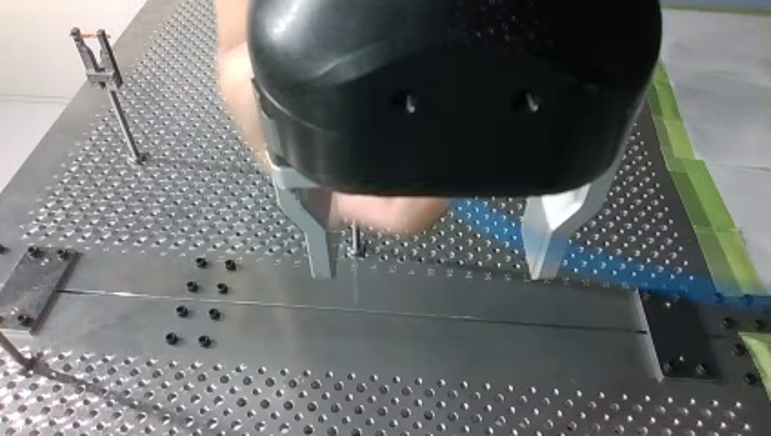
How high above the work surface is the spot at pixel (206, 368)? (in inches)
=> about 0.0 in
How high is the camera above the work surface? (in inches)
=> about 18.0 in
